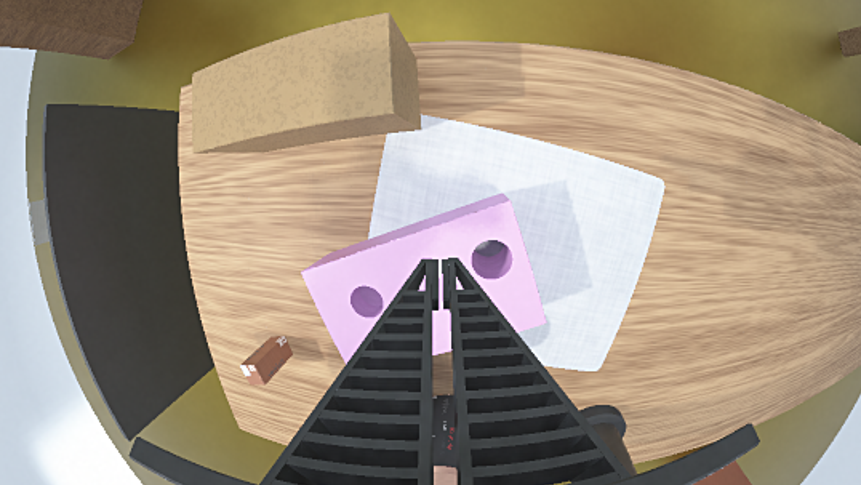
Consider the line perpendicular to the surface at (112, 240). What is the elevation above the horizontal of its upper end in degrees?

0°

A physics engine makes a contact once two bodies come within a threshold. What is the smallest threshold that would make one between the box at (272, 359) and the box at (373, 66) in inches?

8.2 inches

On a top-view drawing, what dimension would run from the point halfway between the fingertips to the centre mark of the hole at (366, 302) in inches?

4.0 inches

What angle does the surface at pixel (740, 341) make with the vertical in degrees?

90°

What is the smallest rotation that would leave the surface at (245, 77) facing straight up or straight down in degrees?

0°

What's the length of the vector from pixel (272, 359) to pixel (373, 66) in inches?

12.1 inches

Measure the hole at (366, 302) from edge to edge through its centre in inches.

1.1 inches

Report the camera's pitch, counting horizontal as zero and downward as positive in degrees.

74°

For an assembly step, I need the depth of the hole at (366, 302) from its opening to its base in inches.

0.9 inches

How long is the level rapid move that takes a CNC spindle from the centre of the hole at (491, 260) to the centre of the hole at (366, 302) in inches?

4.1 inches

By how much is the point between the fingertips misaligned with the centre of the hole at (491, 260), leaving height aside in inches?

1.7 inches

